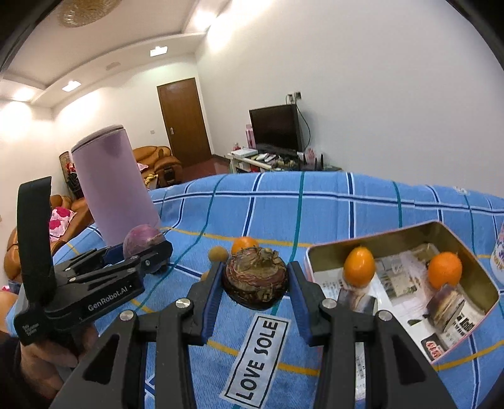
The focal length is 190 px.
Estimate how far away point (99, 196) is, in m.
0.258
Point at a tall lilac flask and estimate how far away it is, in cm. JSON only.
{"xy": [114, 191], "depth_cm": 27.0}
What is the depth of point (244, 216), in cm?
30.8
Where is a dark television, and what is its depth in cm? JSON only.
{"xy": [275, 125], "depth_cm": 174.7}
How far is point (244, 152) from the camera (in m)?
2.231
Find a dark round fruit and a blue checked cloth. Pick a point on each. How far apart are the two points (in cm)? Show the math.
Dark round fruit: at (254, 277), depth ~ 10.1 cm
Blue checked cloth: at (263, 206), depth ~ 30.5 cm
Offset in the image plane ~ 5.1 cm
Depth offset = 30.5 - 10.1 = 20.4 cm
Distance = sqrt(offset in the image plane**2 + depth offset**2) = sqrt(5.1**2 + 20.4**2) = 21.0 cm
